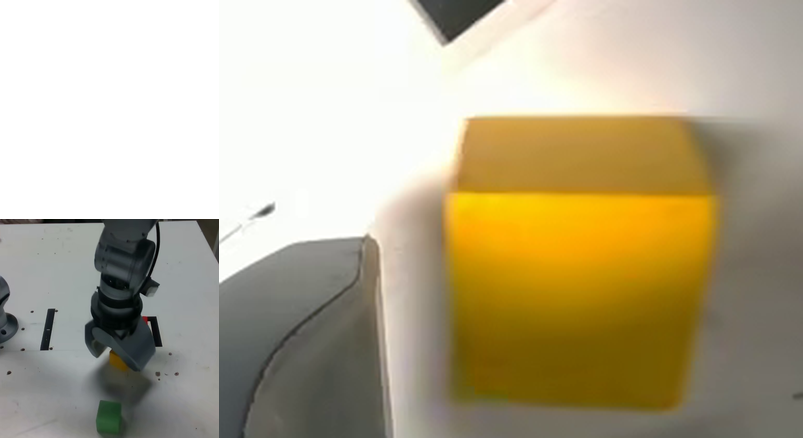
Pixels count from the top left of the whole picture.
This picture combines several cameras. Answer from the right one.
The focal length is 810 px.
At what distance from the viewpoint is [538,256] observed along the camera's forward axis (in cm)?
13.1

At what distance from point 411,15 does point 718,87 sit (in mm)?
58

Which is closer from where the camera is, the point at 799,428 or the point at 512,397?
the point at 512,397

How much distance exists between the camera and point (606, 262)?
0.131 meters

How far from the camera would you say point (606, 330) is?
0.136 metres

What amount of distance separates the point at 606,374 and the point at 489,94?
0.058 meters

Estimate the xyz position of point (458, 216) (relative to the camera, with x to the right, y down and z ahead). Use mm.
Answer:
(-8, 0, 130)

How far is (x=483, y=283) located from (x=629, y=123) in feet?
0.148

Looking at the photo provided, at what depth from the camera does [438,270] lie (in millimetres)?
178

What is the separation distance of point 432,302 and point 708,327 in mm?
59

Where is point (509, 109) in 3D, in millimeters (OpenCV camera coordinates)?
(-1, -21, 163)

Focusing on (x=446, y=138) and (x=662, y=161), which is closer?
(x=662, y=161)

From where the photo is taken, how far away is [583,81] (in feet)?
0.526

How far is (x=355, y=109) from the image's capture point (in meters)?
0.163

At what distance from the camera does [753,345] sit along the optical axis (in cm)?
18.2

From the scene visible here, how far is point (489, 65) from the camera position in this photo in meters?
0.159

